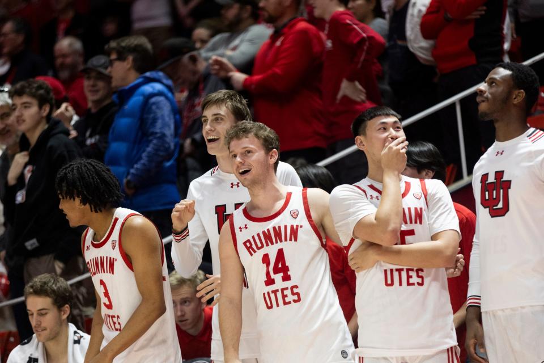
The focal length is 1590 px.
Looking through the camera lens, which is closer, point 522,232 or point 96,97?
point 522,232

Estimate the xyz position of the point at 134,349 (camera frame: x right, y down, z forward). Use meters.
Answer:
(-0.78, 0.95, 9.03)

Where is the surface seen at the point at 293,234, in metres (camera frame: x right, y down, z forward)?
(0.12, 0.28, 8.48)

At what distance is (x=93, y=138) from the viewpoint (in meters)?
15.2

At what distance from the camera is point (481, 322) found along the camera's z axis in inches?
378

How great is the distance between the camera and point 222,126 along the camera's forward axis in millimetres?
9742

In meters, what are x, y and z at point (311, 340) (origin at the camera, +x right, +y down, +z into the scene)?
(0.20, 0.81, 8.10)

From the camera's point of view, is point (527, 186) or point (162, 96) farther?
point (162, 96)

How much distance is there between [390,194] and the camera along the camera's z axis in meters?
7.98

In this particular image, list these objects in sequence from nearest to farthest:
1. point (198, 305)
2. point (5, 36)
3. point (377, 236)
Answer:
point (377, 236)
point (198, 305)
point (5, 36)

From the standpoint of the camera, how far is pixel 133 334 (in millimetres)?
8820

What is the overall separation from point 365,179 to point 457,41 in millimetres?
5043

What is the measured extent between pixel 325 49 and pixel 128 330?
6311 millimetres

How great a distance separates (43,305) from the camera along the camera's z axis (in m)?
11.4

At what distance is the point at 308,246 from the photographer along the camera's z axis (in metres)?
8.44

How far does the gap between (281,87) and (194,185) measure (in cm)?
454

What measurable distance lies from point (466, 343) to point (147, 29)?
1321 cm

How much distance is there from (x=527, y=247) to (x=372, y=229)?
115 centimetres

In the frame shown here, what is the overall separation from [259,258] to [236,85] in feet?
21.5

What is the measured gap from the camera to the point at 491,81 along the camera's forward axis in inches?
375

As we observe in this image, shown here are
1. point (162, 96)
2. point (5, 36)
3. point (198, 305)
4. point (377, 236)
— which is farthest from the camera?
point (5, 36)

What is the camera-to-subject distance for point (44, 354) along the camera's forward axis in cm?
1139

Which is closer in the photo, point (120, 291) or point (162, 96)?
point (120, 291)
